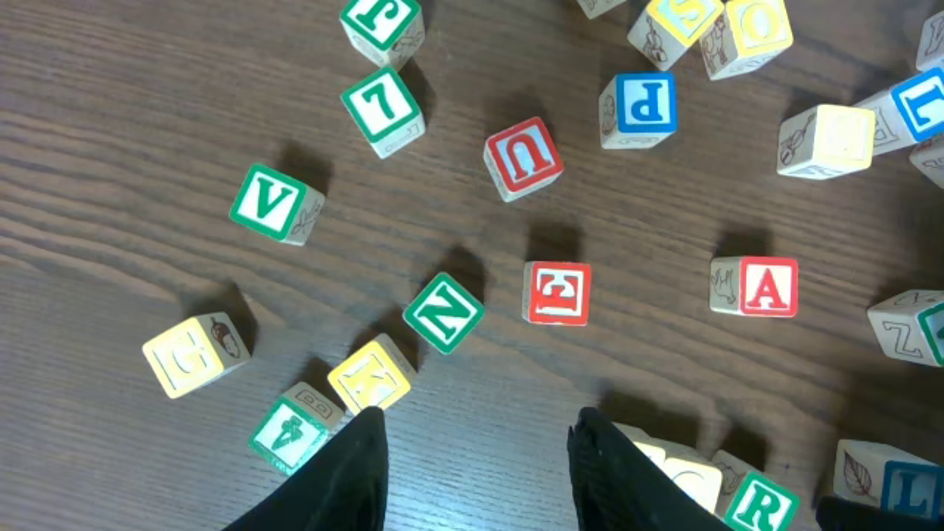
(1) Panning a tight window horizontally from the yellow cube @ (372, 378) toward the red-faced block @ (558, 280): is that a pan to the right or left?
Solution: right
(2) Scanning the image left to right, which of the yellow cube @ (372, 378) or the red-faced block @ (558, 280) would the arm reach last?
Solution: the red-faced block
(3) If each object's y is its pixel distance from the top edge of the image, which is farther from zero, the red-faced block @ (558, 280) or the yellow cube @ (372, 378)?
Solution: the yellow cube
